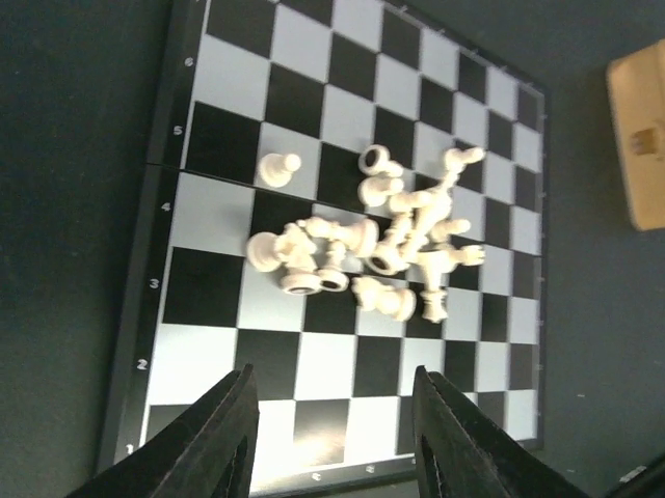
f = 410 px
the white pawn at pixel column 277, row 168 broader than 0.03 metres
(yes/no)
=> No
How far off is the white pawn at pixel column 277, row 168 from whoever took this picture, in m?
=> Roughly 0.182 metres from the viewpoint.
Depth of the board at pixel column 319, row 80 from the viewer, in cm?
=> Roughly 20.9 centimetres.
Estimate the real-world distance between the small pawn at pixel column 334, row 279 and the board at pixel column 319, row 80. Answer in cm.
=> That's roughly 10.4 centimetres.
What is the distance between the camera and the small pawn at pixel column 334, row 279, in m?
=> Somewhere near 0.189 metres.
